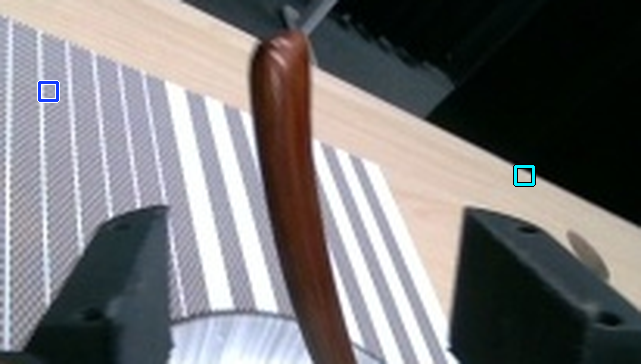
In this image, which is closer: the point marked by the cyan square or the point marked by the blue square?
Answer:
the point marked by the blue square
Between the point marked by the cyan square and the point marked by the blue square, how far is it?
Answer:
43.6 cm
